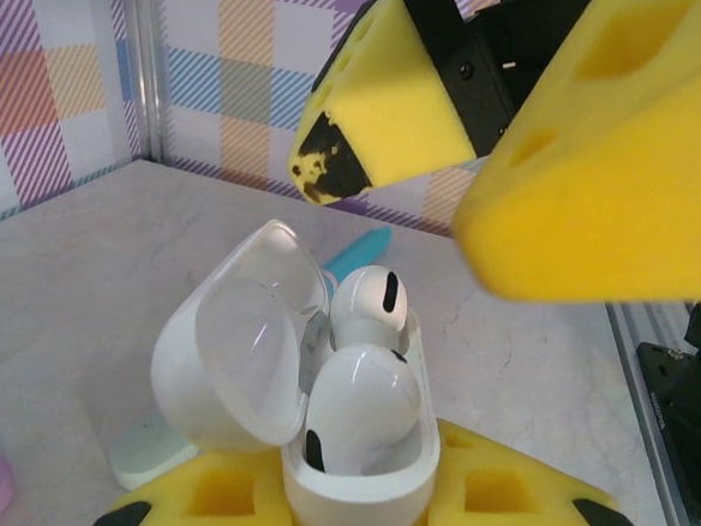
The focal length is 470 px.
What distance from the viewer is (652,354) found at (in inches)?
18.92

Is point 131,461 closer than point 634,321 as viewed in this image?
Yes

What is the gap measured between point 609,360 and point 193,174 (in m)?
0.62

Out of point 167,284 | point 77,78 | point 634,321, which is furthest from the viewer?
point 77,78

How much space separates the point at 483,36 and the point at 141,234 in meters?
0.51

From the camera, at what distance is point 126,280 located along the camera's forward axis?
1.597ft

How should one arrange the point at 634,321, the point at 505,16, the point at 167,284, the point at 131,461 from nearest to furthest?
the point at 505,16 < the point at 131,461 < the point at 167,284 < the point at 634,321

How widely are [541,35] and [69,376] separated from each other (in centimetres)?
39.7

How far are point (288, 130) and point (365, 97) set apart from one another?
2.101 ft

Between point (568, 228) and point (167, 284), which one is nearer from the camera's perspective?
point (568, 228)

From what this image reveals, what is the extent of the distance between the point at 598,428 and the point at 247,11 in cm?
68.1

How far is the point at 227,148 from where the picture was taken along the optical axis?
795mm

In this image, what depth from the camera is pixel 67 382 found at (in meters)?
0.37

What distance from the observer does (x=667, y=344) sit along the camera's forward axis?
515 millimetres

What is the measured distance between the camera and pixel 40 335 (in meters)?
0.41

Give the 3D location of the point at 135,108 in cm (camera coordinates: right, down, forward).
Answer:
(-35.0, -25.0, 76.9)

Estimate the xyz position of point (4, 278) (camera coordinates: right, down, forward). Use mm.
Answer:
(-343, 15, 466)

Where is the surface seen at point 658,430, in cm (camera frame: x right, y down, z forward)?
(26.9, 14.6, 40.1)

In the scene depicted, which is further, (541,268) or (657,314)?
(657,314)

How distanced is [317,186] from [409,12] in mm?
57

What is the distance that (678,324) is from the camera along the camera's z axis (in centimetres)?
55.0

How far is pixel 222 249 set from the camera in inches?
22.09

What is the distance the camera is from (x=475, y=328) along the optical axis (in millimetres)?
494
